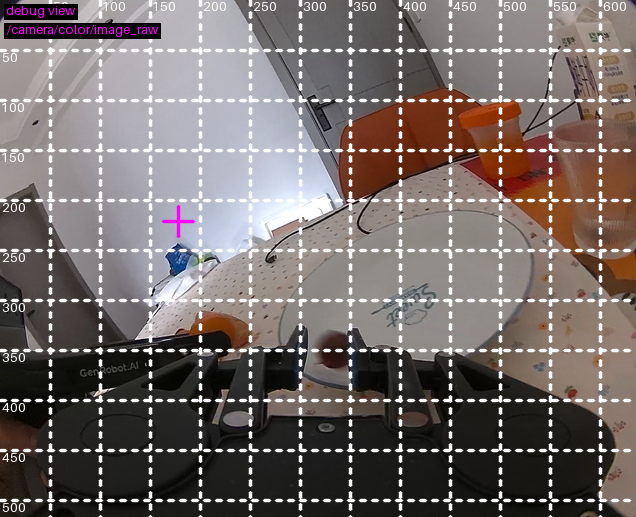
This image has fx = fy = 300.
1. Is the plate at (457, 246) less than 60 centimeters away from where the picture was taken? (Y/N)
Y
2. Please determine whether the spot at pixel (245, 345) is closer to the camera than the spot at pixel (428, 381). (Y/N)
N
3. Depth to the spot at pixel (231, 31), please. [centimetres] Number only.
136.2
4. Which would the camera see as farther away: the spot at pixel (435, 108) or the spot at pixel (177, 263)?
spot at pixel (177, 263)
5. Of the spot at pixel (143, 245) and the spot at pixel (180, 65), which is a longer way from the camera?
spot at pixel (143, 245)
